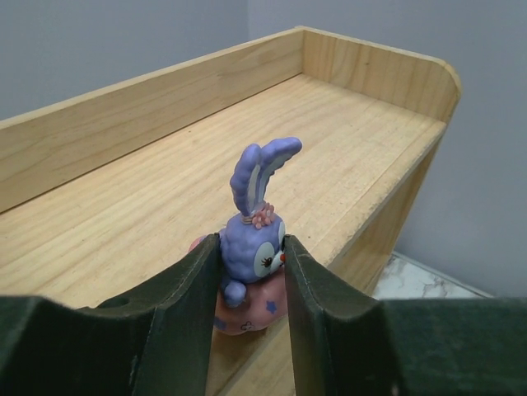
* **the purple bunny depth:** 0.13 meters
